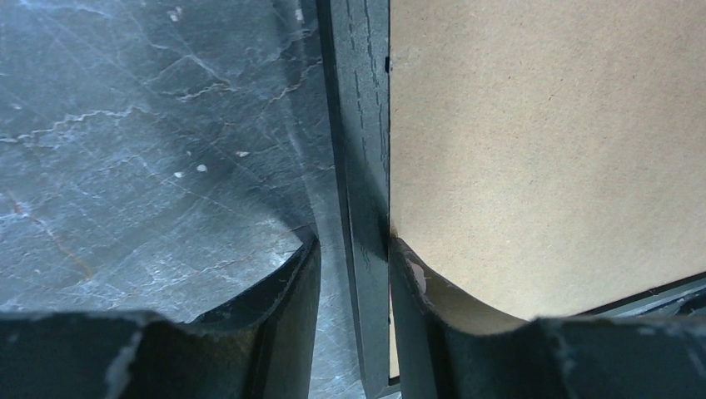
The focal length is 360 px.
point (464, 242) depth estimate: 7.0 inches.
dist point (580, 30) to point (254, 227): 5.2 inches.
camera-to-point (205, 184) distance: 4.7 inches.
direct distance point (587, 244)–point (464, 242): 3.4 inches.
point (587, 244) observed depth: 8.1 inches.
